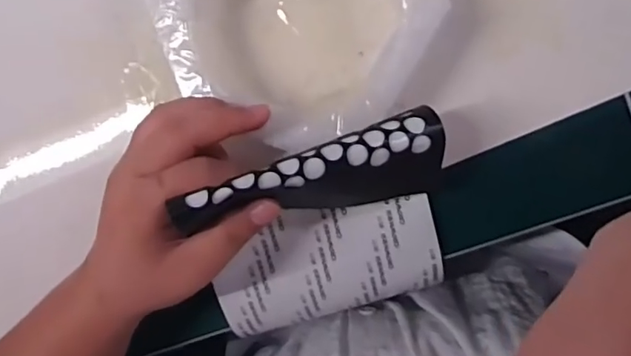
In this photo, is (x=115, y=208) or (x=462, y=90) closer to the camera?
(x=115, y=208)

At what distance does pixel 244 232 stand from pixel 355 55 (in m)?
0.121

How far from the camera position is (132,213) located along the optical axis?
246mm

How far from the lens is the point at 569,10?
28.6cm

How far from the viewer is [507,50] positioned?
0.963 ft

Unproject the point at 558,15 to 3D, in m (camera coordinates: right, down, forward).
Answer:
(0.132, -0.088, 0.287)

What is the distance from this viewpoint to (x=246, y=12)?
30.5 cm

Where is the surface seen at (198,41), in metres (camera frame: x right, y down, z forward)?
(-0.062, -0.073, 0.280)

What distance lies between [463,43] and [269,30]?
11.1 centimetres

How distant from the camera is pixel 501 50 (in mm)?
294

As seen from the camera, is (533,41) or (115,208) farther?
(533,41)

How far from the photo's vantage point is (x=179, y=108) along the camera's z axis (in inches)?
10.25

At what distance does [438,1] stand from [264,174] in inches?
4.87

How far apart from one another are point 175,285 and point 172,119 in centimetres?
8.2

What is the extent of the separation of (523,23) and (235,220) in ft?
0.619

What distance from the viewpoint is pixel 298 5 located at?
1.006ft

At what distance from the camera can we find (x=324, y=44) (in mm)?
307

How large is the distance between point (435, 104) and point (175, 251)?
0.160 metres

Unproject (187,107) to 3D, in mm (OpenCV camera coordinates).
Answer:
(-63, -34, 260)

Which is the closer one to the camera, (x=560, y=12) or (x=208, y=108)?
(x=208, y=108)

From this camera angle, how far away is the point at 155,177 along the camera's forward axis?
24.6 centimetres
